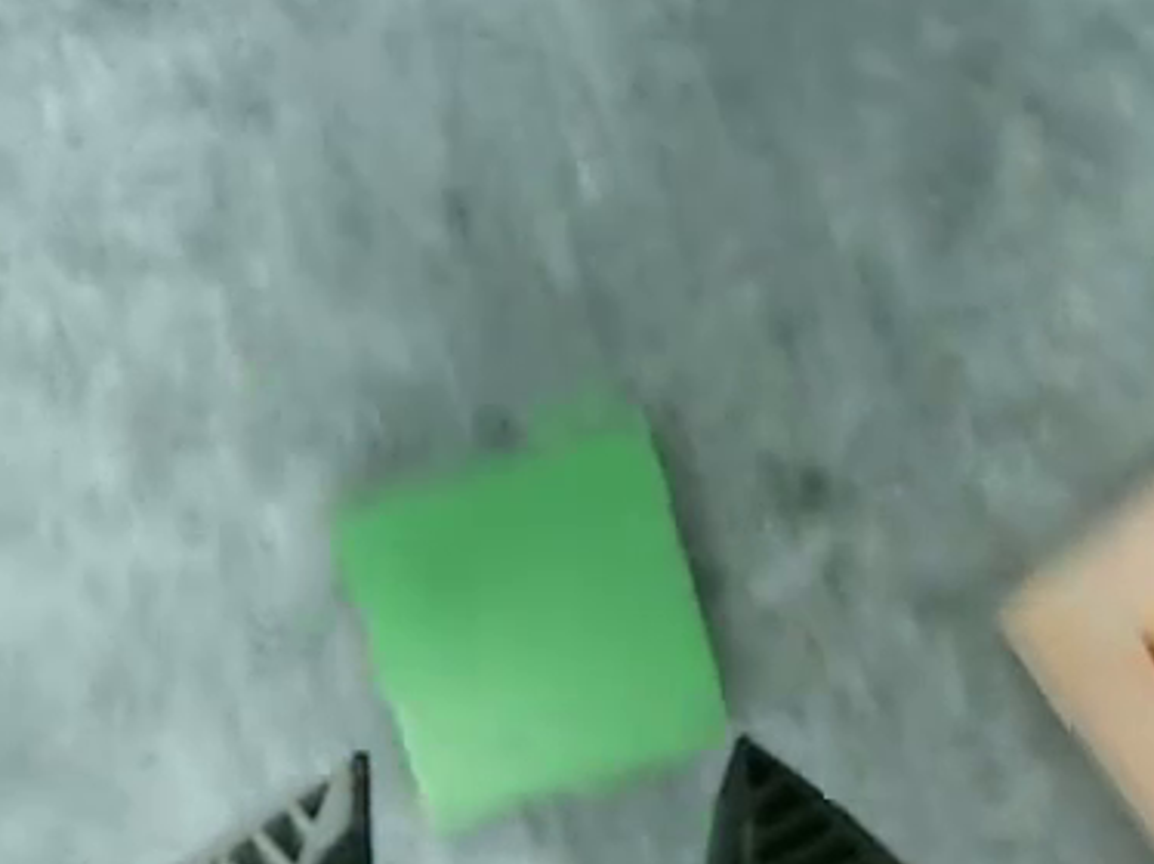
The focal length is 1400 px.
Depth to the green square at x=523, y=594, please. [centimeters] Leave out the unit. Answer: 17
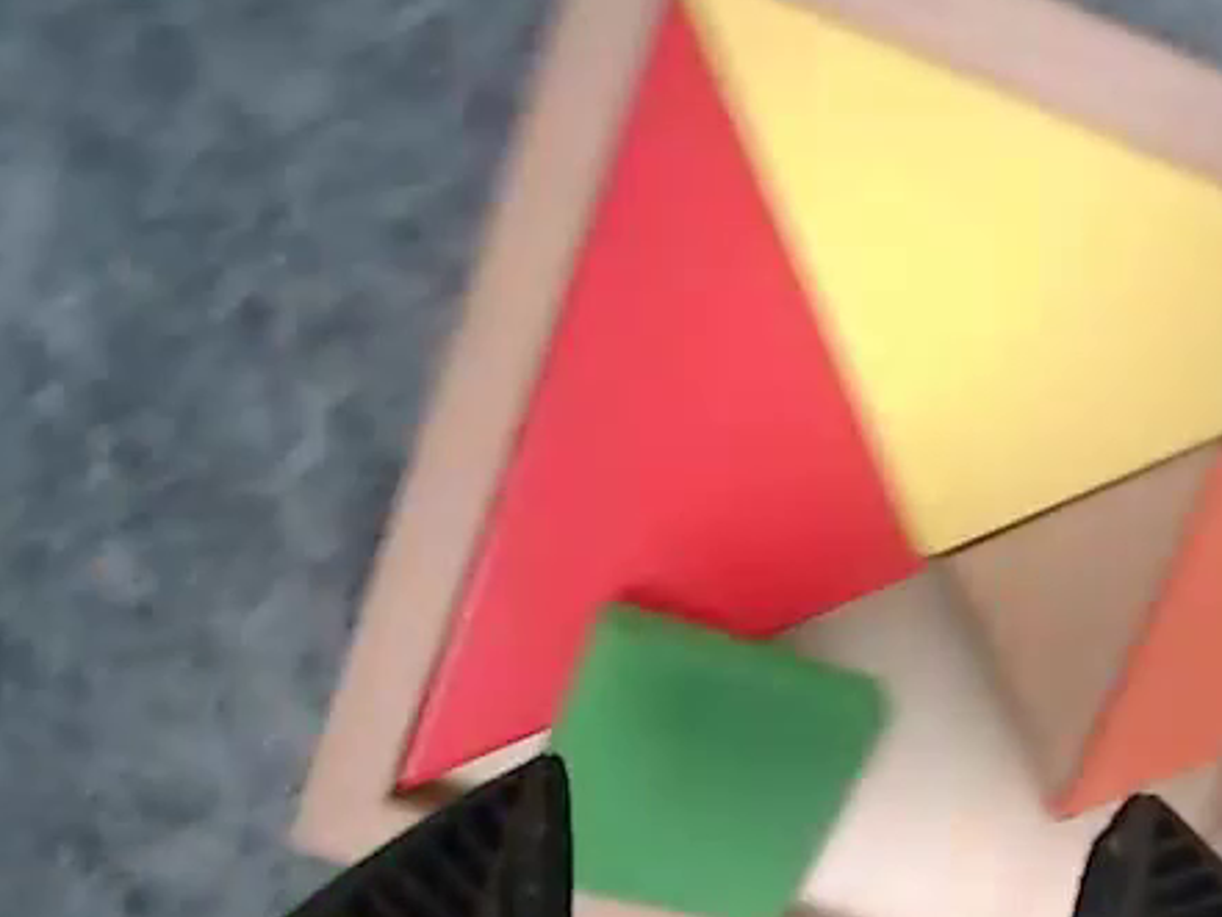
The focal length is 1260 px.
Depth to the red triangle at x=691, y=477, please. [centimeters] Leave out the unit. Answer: 15
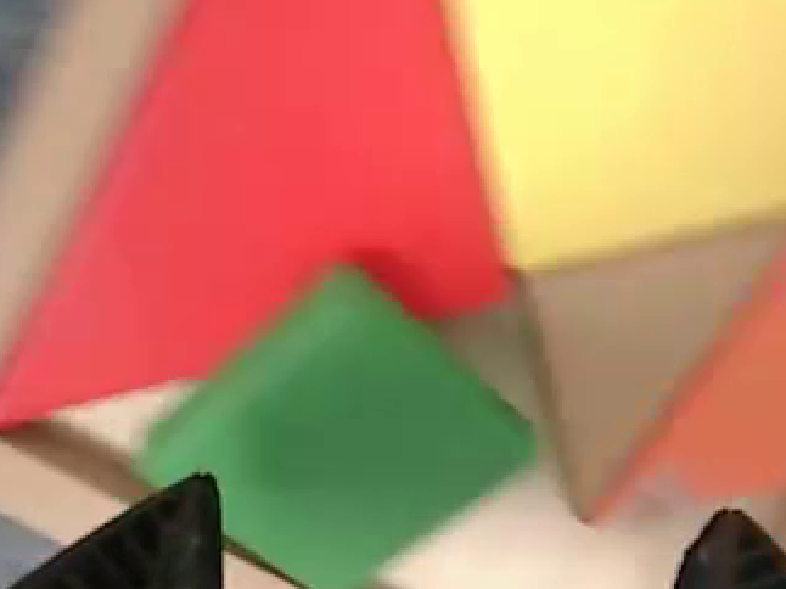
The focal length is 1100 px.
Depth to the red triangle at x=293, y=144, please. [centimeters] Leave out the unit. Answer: 14
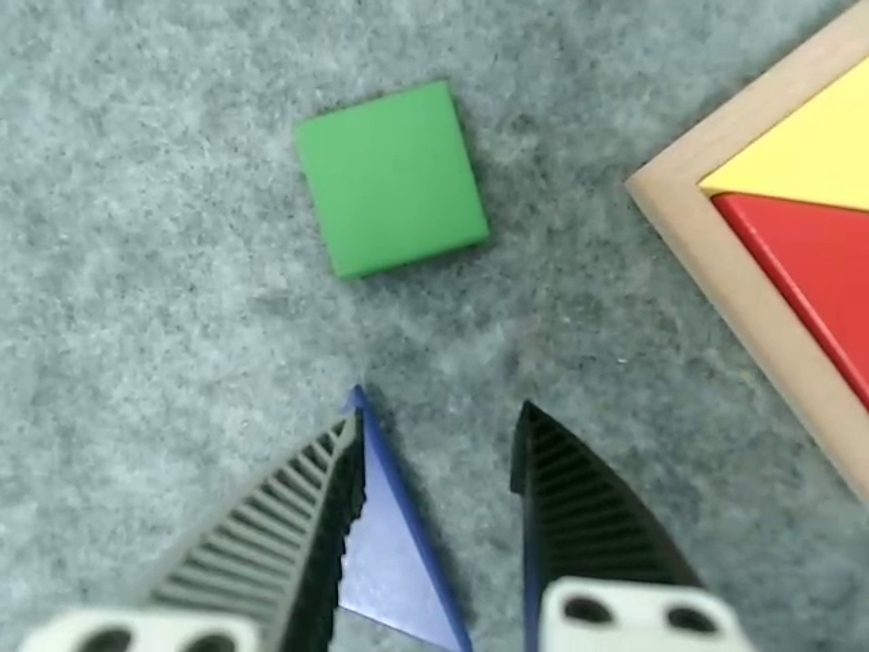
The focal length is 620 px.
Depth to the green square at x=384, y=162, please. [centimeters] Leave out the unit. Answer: 13
